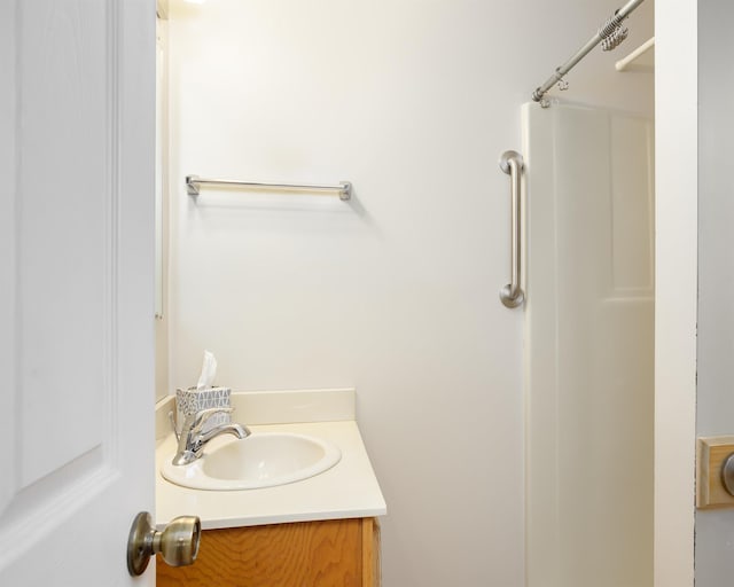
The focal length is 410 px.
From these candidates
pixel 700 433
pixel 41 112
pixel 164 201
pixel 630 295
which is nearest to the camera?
pixel 41 112

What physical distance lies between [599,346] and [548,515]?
61 cm

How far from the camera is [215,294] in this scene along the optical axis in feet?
4.25

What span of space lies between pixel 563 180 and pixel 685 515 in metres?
1.06

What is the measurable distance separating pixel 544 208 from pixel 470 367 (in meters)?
0.62

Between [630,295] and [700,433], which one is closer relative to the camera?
[700,433]

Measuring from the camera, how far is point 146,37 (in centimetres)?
49

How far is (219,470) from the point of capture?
3.57ft

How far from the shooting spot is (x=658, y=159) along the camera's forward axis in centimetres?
85

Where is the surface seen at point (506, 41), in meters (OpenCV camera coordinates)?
(0.49, -0.89, 1.45)

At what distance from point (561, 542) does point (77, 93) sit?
5.77ft

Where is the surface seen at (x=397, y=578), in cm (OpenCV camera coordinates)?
(10, 95, 137)

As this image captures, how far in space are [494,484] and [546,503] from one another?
0.19m

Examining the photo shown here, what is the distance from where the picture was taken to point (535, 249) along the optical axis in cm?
144

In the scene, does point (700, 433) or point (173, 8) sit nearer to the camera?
point (700, 433)

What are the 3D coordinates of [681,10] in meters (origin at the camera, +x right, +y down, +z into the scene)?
(0.60, -0.54, 0.79)

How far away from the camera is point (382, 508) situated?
31.8 inches

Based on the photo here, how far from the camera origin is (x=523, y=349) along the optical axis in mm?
1458

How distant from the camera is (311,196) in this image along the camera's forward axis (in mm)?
1351

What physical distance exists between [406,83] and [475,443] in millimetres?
1263

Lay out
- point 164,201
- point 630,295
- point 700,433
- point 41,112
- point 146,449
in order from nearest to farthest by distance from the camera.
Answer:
point 41,112, point 146,449, point 700,433, point 164,201, point 630,295

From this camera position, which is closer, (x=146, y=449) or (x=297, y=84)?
(x=146, y=449)

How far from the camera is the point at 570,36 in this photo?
1.50 m
